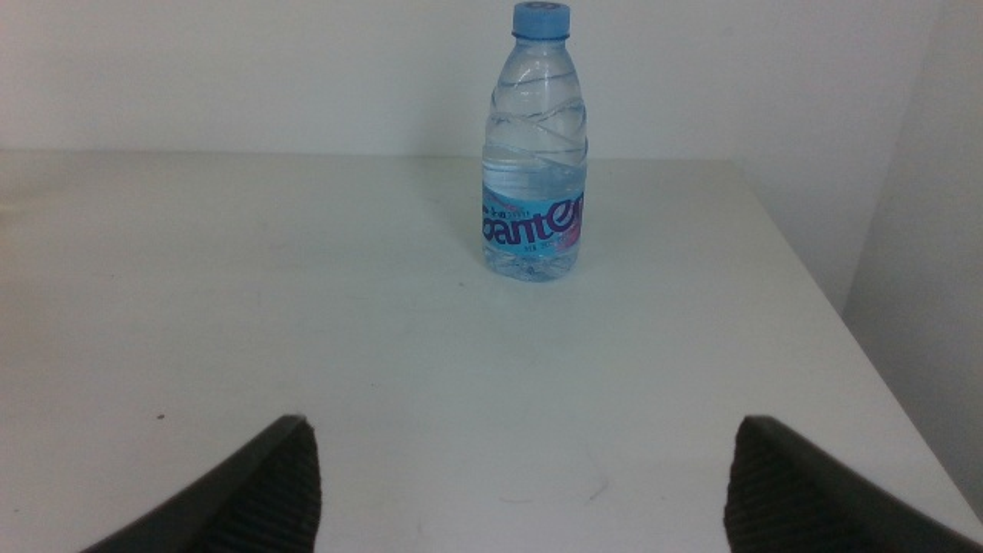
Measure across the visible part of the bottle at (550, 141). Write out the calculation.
Physical size ~ 6.1 cm
Opposite edges: (486, 141), (585, 141)
Size in the image = 585 - 486 = 99 px
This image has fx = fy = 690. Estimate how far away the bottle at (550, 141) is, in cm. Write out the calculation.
Depth = focal length * physical size / size in the image = 690 * 6.1 / 99 = 42.5 cm
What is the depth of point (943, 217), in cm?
56.3
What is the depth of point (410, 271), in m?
0.472
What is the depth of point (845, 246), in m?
0.690
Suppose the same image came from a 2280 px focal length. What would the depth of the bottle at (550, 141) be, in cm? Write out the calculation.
Depth = focal length * physical size / size in the image = 2280 * 6.1 / 99 = 140.5 cm
